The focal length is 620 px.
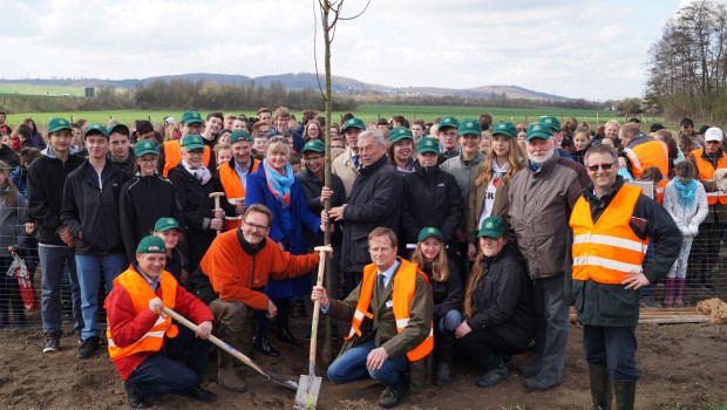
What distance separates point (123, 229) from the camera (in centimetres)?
614

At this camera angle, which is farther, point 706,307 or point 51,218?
point 706,307

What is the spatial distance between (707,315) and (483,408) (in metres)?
4.00

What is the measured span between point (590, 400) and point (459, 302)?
1440 mm

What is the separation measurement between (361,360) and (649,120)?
42.2m

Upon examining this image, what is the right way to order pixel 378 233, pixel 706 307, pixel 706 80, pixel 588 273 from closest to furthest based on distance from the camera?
1. pixel 588 273
2. pixel 378 233
3. pixel 706 307
4. pixel 706 80

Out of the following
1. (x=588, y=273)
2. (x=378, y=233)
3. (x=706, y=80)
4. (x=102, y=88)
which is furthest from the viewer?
(x=102, y=88)

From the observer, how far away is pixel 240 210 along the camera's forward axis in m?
6.85

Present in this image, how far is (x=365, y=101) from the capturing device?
78062 millimetres

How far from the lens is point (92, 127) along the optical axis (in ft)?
20.2

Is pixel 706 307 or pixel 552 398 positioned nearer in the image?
pixel 552 398

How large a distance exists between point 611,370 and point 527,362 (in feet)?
5.72

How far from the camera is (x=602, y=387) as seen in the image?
496 centimetres

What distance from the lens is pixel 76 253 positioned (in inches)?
247

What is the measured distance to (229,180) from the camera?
6914 mm

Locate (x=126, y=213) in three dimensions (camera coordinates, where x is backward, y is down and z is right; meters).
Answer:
(-6.09, 0.09, -2.34)

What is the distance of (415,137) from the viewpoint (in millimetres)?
10844

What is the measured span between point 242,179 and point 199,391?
2417 millimetres

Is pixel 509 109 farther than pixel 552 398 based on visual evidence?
Yes

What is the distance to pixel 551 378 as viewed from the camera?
574 cm

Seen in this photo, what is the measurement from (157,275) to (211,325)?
0.64m

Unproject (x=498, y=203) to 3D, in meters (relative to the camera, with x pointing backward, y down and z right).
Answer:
(-6.04, -0.02, 1.32)

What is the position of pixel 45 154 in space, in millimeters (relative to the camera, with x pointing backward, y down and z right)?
(-6387, -527, -3287)
